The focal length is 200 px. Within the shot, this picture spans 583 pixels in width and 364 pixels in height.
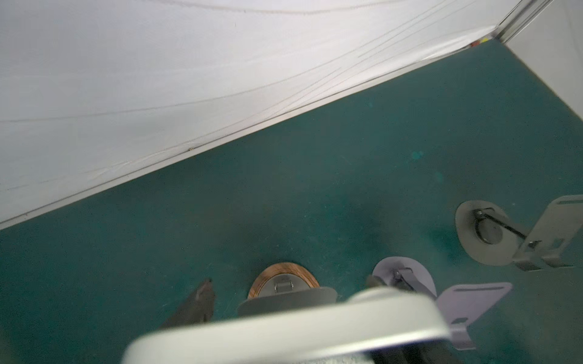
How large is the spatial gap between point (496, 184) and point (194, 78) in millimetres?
435

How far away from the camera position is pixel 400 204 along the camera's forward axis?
0.955 ft

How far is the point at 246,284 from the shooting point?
255mm

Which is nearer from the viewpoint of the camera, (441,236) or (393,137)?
(441,236)

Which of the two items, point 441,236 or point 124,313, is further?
point 441,236

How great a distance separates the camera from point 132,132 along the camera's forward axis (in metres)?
0.25

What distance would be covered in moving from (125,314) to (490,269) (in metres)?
0.46

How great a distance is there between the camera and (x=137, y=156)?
283mm

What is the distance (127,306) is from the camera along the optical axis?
24.6 centimetres

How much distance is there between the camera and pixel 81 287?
0.25 meters

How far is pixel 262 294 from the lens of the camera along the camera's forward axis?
240 mm

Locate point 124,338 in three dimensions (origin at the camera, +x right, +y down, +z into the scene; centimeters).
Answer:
(-19.0, 17.5, 23.5)

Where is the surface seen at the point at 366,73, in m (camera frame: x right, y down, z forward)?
(0.132, -0.166, 0.348)

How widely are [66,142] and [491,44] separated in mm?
690

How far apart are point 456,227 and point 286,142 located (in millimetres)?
266

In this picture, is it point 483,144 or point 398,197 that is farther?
point 483,144

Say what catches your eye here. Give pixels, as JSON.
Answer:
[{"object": "phone", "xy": [284, 334]}]

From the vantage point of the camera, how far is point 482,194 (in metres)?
0.30
